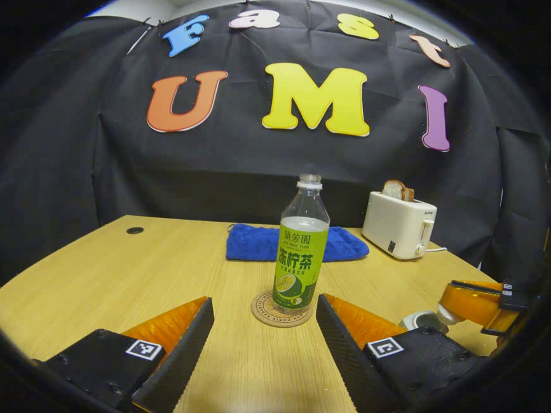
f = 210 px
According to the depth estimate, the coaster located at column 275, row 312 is 0.231 meters from the camera.
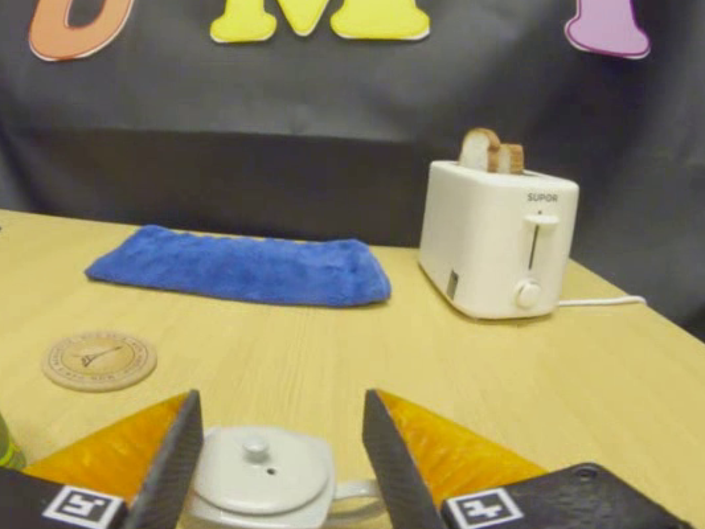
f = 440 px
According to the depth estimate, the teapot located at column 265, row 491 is 0.120 meters from the camera.
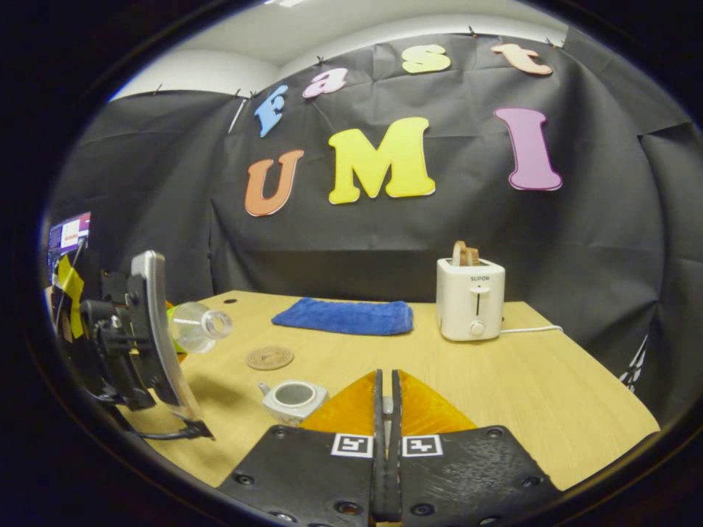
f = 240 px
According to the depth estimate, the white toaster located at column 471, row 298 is 0.379 meters from the camera.
